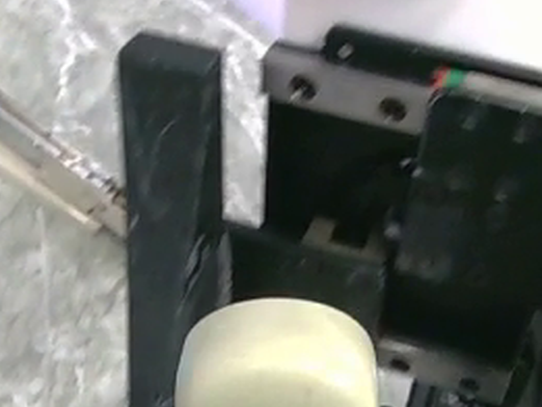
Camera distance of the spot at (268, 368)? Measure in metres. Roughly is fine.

0.10 m.

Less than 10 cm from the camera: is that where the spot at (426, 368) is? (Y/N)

N

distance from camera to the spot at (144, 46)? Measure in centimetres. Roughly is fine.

Maybe 17 cm.

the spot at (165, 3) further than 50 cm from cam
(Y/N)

Y

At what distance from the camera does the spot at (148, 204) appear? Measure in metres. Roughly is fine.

0.18 m, roughly.

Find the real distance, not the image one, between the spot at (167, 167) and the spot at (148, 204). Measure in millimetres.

10 mm or so.

